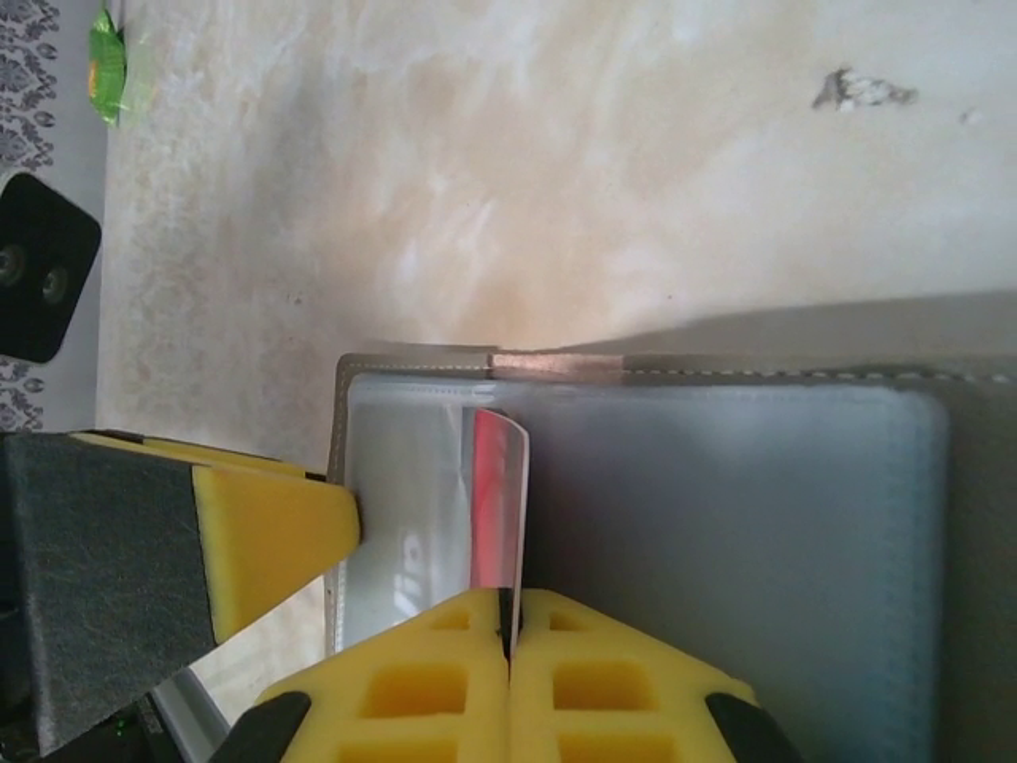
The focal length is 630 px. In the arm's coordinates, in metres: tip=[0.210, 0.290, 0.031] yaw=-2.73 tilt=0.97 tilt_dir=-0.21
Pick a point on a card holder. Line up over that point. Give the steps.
Card holder: pixel (731, 525)
Spot straight below the gripper: (597, 600)
Gap right in the picture ≈ 0.024 m
Gap up in the picture ≈ 0.016 m
Picture right, in the arm's axes = (cos(yaw), sin(yaw)) = (cos(-2.73), sin(-2.73)) = (-0.916, -0.400)
Picture up, in the arm's axes = (-sin(yaw), cos(yaw)) = (0.400, -0.916)
Move = gap right × picture right + gap up × picture up = 0.024 × (-0.916, -0.400) + 0.016 × (0.400, -0.916) = (-0.016, -0.024) m
New position = tip + move = (0.210, 0.290) + (-0.016, -0.024) = (0.194, 0.266) m
Length of the move = √((-0.016)² + (-0.024)²) = 0.029 m
Lined up to begin with (within 0.02 m)? 0.029 ≥ 0.02, so no
